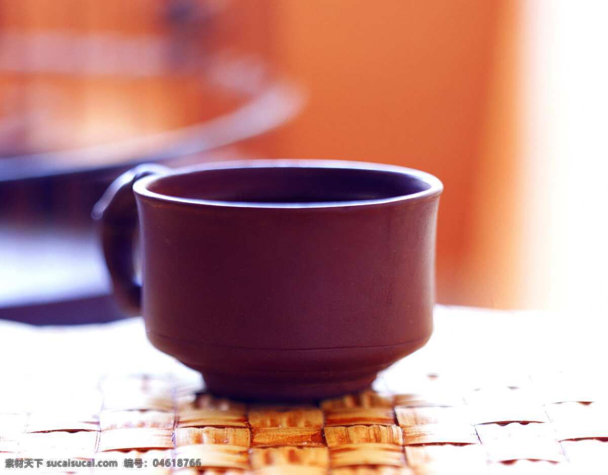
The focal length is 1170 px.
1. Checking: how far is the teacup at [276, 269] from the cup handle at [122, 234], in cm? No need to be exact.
6 cm
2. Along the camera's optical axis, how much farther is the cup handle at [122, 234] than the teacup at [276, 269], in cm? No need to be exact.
5 cm
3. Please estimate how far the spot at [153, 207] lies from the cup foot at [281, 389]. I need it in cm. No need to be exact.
5 cm
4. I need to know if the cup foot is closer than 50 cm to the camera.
yes
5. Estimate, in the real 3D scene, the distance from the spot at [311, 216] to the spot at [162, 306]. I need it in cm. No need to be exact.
4 cm
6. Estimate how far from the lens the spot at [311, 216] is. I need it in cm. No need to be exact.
26 cm
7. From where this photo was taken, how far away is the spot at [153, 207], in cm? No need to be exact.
27 cm
